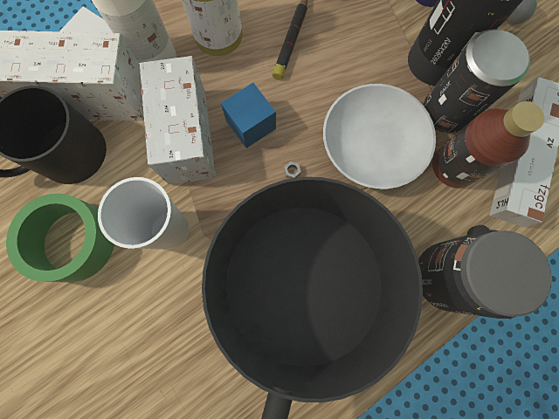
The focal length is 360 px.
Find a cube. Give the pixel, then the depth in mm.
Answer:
(249, 114), 431 mm

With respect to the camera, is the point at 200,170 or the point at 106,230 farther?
the point at 200,170

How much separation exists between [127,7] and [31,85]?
0.141 m

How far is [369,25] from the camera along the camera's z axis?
51.3 centimetres

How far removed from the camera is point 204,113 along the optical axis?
17.78 inches

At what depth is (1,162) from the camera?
0.470 meters

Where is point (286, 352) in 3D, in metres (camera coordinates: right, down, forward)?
(0.008, 0.166, 0.415)

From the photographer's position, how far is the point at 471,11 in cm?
36.9

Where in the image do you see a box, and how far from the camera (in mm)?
(176, 120), 397 mm

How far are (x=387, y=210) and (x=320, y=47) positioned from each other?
0.945 ft

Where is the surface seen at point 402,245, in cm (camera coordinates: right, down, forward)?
(11.9, 3.5, 34.7)

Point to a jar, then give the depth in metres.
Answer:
[486, 275], 0.321 metres

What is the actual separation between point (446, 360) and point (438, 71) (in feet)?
3.098

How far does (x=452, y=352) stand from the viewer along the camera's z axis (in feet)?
3.587

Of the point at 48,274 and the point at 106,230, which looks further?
the point at 48,274

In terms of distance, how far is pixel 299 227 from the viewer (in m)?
0.447

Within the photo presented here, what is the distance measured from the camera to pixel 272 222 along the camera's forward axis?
448 millimetres

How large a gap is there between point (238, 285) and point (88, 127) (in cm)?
26.5

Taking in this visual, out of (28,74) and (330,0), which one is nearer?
(28,74)

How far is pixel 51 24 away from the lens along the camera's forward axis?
1331 millimetres

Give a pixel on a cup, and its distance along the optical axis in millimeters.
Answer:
(141, 216), 417 millimeters
